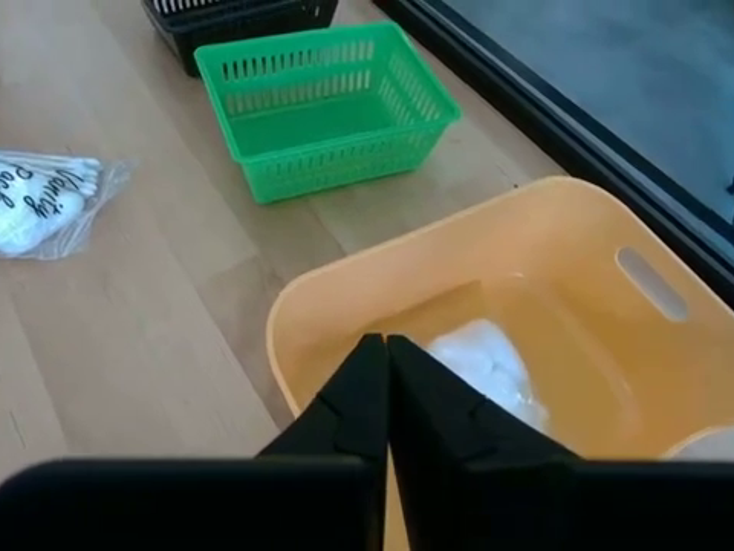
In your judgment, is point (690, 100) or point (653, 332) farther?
point (690, 100)

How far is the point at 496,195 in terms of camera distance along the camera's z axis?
37.4cm

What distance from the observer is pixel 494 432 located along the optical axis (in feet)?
0.217

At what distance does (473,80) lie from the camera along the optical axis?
17.24 inches

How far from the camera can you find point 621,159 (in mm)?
389

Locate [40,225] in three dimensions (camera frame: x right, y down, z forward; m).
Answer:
(-0.195, -0.030, 0.285)

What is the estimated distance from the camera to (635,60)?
2092mm

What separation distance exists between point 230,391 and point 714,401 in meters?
0.242

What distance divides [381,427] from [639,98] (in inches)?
89.24

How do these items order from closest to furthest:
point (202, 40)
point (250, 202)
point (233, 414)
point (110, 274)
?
1. point (233, 414)
2. point (110, 274)
3. point (250, 202)
4. point (202, 40)

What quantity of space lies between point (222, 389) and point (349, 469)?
24.9 centimetres

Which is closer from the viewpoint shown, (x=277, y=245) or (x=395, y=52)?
(x=277, y=245)

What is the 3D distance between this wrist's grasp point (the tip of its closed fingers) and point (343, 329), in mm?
164

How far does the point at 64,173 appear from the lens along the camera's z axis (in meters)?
0.306

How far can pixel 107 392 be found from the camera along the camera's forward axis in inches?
10.09

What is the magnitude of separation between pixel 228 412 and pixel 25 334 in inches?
4.87

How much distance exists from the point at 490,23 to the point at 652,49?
703mm

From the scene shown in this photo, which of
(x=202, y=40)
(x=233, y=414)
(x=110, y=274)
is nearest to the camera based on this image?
(x=233, y=414)

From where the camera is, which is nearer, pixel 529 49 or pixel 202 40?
pixel 202 40

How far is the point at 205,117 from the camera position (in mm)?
376

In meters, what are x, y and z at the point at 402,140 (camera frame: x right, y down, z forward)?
(0.023, -0.089, 0.328)

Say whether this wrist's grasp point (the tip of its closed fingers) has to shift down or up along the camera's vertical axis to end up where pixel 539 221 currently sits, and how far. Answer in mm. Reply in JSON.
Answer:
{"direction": "up", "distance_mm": 50}

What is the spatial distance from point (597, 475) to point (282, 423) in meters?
0.242

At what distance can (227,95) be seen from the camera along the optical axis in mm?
360

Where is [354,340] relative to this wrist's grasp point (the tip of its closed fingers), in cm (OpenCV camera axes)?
(-1.3, 1.9, 17.5)

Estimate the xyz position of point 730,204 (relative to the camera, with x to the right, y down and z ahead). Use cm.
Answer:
(120.3, -23.6, 169.8)

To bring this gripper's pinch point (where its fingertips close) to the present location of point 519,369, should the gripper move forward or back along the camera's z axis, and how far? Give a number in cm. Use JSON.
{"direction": "forward", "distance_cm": 15.8}
